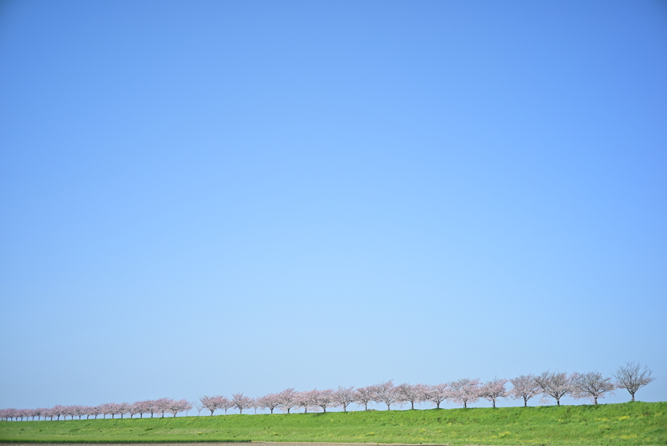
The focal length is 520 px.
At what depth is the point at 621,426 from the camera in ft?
166

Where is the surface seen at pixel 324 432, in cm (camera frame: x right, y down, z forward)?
(-109, 2605, 6469)

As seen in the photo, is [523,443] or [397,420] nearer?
[523,443]

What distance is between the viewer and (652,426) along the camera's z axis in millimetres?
49312

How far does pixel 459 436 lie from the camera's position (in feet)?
176

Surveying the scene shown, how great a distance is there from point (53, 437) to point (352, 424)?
124ft

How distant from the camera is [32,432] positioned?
230ft

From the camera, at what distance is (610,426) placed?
51.5 m

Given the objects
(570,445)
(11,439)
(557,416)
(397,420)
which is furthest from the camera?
(397,420)

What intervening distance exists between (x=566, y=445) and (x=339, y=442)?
20575mm

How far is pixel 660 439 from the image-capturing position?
43844mm

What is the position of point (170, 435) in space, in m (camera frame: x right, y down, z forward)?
(-21.18, 27.52, 67.50)

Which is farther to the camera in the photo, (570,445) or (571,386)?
(571,386)

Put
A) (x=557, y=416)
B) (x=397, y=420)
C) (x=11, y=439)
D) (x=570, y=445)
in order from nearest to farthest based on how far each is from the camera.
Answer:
(x=570, y=445) < (x=11, y=439) < (x=557, y=416) < (x=397, y=420)

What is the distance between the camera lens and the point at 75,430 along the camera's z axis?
78.9m

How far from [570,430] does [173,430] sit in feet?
178

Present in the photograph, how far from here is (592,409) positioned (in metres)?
60.9

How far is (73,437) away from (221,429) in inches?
773

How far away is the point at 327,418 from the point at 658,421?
44546 millimetres

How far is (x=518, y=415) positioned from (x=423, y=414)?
14.0 m

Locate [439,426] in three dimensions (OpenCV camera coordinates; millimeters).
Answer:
(12850, 24712, 63125)

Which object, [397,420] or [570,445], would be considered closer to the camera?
[570,445]

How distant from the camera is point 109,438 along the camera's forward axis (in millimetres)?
61969
